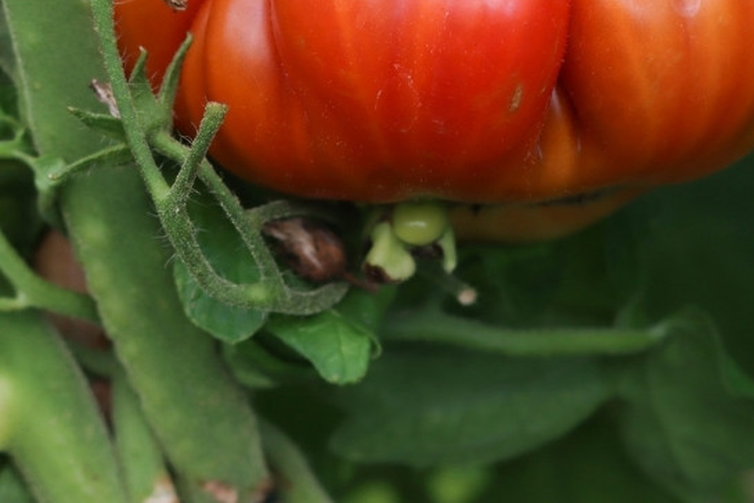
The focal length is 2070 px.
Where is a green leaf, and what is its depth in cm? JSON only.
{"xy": [464, 406], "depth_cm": 41.5}
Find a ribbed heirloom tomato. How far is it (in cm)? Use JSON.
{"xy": [482, 6], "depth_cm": 29.1}
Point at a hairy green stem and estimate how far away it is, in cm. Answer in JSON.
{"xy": [186, 155], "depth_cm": 28.3}
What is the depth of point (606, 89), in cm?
30.5
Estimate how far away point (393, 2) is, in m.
0.29
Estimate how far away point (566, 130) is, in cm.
31.3
